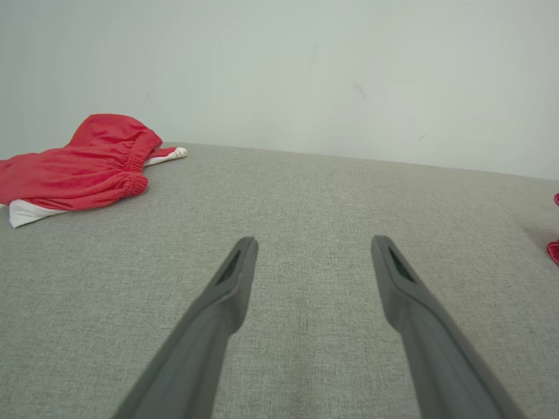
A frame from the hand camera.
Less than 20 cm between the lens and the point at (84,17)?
No
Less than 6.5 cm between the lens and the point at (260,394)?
No
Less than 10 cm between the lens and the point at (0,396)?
No
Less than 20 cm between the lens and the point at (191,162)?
No
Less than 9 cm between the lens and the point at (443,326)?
Yes
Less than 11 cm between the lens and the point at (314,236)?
No
